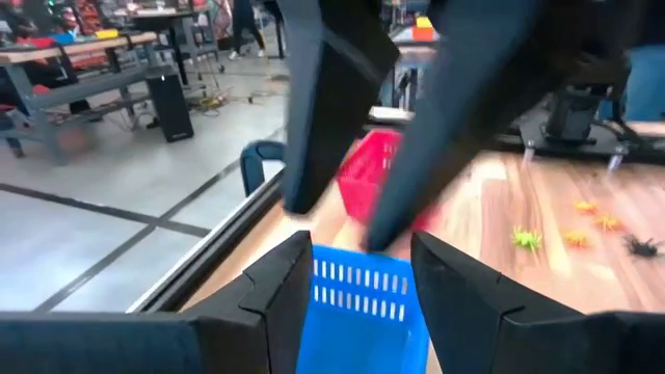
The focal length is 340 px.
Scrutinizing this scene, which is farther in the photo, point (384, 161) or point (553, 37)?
point (384, 161)

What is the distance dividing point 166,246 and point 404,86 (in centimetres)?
190.8

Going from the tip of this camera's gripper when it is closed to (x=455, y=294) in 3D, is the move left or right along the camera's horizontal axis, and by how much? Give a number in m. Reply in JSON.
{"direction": "right", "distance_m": 0.017}

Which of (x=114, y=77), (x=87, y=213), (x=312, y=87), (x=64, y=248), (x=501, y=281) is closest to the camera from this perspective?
(x=501, y=281)

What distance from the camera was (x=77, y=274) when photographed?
159.1 centimetres

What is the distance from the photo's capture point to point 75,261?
1.68 metres

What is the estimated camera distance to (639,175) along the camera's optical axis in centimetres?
44.4

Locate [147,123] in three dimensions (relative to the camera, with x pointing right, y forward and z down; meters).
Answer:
(-1.921, 3.425, -0.682)

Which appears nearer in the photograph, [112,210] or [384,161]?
[384,161]

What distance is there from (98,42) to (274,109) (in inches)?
65.20

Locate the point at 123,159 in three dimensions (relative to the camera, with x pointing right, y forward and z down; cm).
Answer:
(-175.9, 277.9, -25.1)

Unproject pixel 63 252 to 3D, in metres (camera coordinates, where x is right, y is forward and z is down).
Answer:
(-1.414, 1.740, 0.331)

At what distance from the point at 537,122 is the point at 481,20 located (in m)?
0.57

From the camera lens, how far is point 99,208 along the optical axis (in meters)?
2.12

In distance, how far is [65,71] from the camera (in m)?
2.68

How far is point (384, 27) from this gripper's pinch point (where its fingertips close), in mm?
76

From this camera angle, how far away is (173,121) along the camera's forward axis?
3.02m

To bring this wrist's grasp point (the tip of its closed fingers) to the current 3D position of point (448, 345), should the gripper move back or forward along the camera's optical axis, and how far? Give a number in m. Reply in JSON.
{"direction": "back", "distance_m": 0.030}

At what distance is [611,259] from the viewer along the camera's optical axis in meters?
0.31

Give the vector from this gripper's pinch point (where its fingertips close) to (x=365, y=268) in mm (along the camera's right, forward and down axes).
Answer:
(13, 146, 41)

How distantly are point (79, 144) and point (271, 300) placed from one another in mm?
3876

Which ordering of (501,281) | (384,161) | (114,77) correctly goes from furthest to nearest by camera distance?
(114,77) > (384,161) > (501,281)

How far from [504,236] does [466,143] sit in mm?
319

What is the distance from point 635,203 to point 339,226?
13.69 inches

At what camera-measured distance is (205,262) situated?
32.2 cm

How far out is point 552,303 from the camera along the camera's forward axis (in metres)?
0.06

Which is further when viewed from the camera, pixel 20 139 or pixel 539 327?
pixel 20 139
